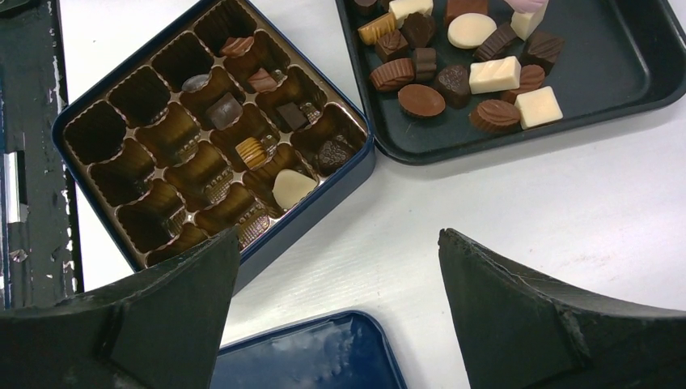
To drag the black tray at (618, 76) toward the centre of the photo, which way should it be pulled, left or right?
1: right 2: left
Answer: 2
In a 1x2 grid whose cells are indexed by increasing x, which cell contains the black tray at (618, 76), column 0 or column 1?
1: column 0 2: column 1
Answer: 2
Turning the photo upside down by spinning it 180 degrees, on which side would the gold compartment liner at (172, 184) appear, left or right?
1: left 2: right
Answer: 2
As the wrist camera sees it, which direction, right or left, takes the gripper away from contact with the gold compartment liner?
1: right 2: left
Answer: 1
